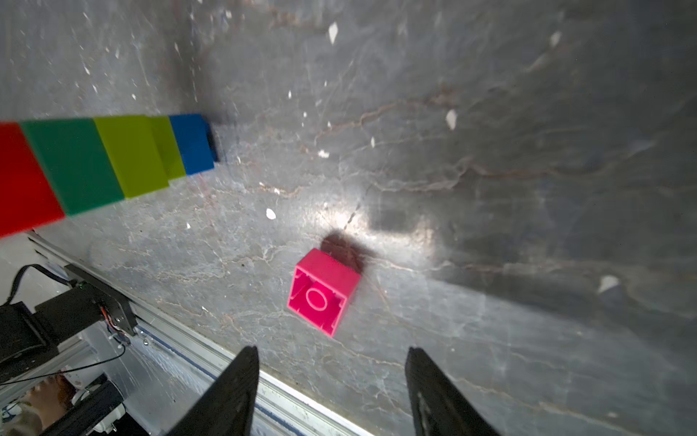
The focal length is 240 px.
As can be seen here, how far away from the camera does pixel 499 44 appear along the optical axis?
0.267 feet

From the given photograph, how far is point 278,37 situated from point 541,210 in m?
0.131

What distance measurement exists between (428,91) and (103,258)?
0.454 metres

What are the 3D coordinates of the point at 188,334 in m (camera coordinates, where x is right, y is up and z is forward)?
(-0.183, -0.134, 0.303)

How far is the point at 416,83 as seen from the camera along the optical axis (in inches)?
3.77

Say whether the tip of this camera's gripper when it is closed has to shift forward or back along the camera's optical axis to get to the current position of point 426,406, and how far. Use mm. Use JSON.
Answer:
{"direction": "back", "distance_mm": 18}

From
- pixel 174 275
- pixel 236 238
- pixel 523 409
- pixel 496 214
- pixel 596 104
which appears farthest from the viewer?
pixel 174 275

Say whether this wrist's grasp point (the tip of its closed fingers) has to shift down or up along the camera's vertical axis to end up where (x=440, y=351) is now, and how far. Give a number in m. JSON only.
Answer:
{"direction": "down", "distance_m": 0.018}

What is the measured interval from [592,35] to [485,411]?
16.4cm

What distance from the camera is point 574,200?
0.285 ft

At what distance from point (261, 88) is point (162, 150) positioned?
0.062 m

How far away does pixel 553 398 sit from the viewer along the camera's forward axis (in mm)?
116

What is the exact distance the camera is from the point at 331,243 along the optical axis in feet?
0.472

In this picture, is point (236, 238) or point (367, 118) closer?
point (367, 118)

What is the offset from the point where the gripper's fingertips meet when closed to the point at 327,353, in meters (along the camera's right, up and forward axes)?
(-0.007, -0.044, 0.089)

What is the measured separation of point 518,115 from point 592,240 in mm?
50

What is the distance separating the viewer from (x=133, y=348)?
0.444 m

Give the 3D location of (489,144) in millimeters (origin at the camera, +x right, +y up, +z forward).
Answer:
(58, 26, 92)

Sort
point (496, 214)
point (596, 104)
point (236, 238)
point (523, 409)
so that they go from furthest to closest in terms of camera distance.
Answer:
point (236, 238) > point (523, 409) > point (496, 214) > point (596, 104)

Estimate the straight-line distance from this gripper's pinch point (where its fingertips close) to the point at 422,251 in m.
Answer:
0.060

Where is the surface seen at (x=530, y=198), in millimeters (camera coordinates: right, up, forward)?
(74, 7, 92)

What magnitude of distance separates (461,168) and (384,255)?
0.180 ft

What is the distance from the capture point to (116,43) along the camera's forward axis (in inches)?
6.59

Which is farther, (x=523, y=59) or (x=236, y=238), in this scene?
(x=236, y=238)

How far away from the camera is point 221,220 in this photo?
185 millimetres

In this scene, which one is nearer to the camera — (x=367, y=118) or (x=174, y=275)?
(x=367, y=118)

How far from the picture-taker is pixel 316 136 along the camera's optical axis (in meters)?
0.124
